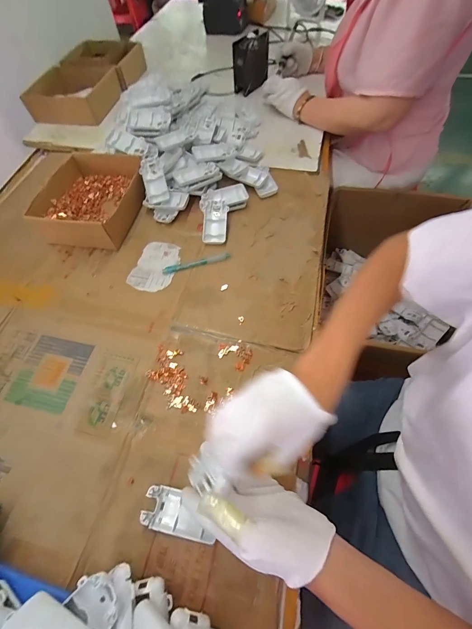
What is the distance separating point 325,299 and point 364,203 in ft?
0.907

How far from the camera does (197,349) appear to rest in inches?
18.25

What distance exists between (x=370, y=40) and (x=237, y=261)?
51.5 cm

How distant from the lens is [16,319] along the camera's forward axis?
1.649ft

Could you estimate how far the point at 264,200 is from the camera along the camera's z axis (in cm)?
62.5

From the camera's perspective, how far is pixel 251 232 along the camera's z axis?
1.923ft

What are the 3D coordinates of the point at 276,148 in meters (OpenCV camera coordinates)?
(0.095, -0.394, 0.686)

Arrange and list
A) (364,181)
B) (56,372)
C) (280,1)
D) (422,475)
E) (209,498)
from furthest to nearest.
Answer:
(280,1), (364,181), (56,372), (422,475), (209,498)

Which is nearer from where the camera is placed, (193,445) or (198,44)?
(193,445)

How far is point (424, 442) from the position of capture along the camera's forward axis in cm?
33.6

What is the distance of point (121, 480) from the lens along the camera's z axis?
379 mm

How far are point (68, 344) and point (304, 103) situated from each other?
75.8 centimetres

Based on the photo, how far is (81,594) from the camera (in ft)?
0.934

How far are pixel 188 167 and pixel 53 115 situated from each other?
0.482 meters

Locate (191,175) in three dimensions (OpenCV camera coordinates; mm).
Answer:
(-94, -295, 611)

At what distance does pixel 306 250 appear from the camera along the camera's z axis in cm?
56.2

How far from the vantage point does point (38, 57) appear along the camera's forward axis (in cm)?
125.8

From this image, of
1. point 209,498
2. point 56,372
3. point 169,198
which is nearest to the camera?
point 209,498

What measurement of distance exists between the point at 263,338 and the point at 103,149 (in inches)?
25.02

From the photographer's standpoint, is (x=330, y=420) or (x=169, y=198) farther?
(x=169, y=198)

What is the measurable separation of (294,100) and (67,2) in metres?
1.092

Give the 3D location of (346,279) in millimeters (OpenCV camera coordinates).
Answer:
(330, -104, 858)

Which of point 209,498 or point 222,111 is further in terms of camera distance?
point 222,111
